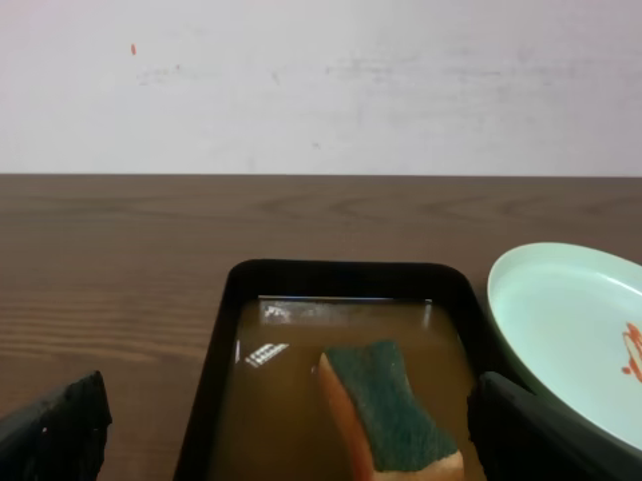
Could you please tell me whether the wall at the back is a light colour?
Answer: Yes, it is.
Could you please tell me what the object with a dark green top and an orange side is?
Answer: It appears to be a sponge with a green scouring layer.
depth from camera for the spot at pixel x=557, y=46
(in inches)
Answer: Around 21.0 in.
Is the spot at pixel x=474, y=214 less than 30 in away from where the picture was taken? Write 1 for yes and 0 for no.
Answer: 1
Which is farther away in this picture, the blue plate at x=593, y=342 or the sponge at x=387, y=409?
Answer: The blue plate.
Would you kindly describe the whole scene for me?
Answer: A dark wooden table stands in front of a whitish wall with a few marks on it. On the table are a black-rimmed tray holding a green-topped sponge and, to the right, a pale mint plate with an orange-red marking. Dark gripper fingers show at the lower left and lower right.
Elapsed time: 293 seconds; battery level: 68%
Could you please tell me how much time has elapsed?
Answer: 293 seconds
